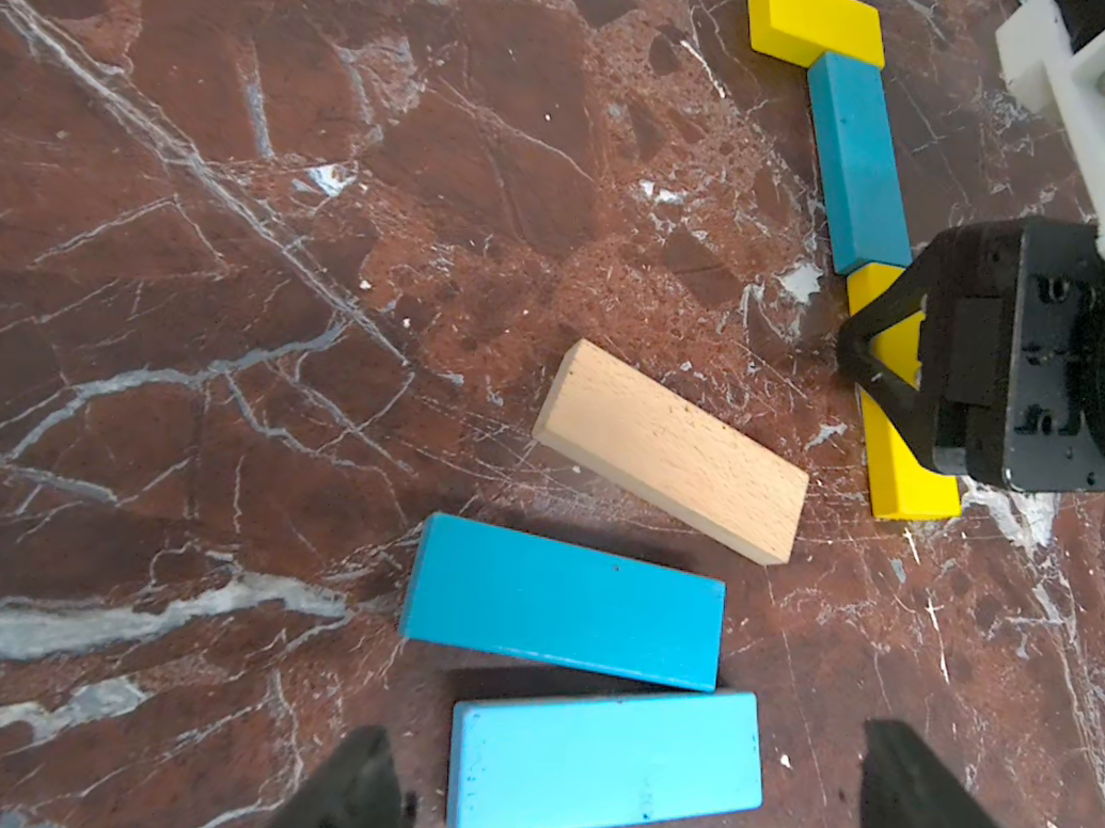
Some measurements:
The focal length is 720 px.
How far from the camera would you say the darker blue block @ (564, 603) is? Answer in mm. 196 mm
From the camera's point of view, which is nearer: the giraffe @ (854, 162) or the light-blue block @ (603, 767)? the light-blue block
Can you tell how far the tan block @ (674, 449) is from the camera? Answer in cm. 22.3 cm
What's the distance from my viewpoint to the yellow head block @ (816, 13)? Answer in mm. 306 mm
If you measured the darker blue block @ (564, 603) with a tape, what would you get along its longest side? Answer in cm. 9.0 cm
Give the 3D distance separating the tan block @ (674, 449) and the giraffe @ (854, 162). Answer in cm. 14.5 cm
